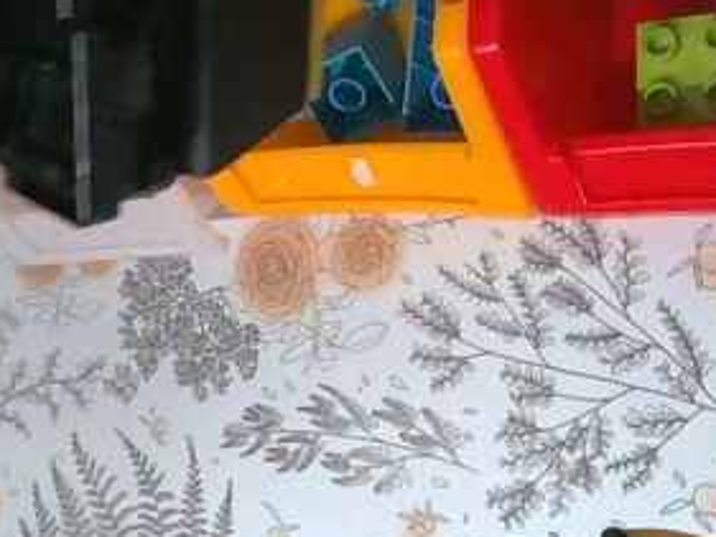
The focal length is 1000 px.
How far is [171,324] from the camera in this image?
424 millimetres

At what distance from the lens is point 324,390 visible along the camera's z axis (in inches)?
14.93

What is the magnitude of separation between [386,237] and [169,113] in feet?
0.54

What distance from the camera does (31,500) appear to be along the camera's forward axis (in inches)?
18.44

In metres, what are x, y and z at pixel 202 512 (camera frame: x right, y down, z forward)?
(-0.064, 0.100, 0.410)

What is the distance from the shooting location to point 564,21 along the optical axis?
28.4 centimetres

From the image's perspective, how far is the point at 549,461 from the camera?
331mm

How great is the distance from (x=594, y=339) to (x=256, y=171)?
0.12 meters

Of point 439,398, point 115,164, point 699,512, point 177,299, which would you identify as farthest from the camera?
point 177,299

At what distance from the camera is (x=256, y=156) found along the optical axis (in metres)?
0.34

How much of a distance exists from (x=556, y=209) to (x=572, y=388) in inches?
2.47

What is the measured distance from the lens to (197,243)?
1.222 feet

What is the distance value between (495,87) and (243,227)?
16.1cm

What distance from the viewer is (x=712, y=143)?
262 millimetres

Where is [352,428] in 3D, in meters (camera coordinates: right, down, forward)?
(-0.003, 0.058, 0.371)

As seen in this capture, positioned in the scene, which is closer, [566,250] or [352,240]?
[566,250]

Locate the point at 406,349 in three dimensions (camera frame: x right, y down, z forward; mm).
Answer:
(16, 28, 361)

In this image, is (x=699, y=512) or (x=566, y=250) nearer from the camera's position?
(x=699, y=512)

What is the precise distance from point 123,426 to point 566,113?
0.25 m

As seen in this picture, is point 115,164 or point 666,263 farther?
point 666,263

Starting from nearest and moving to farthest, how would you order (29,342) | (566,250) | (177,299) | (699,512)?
(699,512)
(566,250)
(177,299)
(29,342)

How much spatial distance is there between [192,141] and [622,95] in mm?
152

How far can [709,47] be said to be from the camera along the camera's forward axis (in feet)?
0.92
